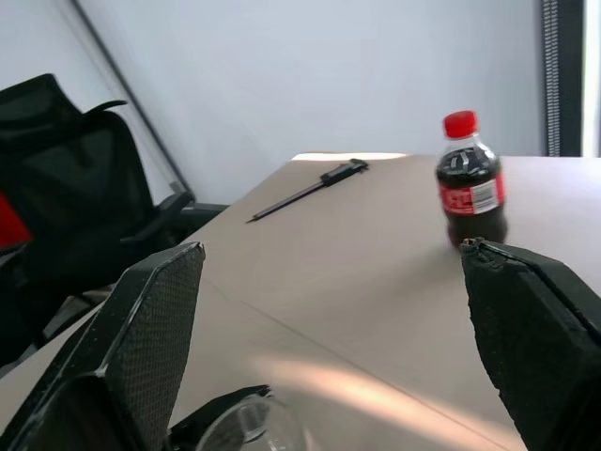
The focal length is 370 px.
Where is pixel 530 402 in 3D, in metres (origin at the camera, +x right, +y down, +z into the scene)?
(0.044, 0.033, 0.070)

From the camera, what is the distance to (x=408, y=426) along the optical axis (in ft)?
0.918

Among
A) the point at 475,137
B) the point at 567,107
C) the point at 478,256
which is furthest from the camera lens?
the point at 567,107

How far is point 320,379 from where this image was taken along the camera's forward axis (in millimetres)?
342

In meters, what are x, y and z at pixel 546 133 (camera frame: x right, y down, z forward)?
(0.435, -0.162, 0.642)

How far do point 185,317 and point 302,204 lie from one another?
558 millimetres

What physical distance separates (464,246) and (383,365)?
25.9cm

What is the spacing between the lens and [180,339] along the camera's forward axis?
0.265 feet

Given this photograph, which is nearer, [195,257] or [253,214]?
[195,257]

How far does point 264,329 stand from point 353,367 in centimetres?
12.2

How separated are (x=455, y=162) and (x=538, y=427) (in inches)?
11.78

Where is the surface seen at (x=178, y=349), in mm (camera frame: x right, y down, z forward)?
(-25, 26, 79)

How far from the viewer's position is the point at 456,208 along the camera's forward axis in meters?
0.346

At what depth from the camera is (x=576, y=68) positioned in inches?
21.19

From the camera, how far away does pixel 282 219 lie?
0.621 meters

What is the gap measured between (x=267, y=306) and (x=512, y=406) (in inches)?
15.26

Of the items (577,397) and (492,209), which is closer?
(577,397)

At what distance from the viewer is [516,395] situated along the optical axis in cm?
7.4

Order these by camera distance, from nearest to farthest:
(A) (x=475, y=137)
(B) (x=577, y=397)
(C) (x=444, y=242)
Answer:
1. (B) (x=577, y=397)
2. (A) (x=475, y=137)
3. (C) (x=444, y=242)

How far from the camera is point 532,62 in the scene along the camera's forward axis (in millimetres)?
590

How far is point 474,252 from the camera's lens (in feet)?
0.305

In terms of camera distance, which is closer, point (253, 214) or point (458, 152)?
point (458, 152)
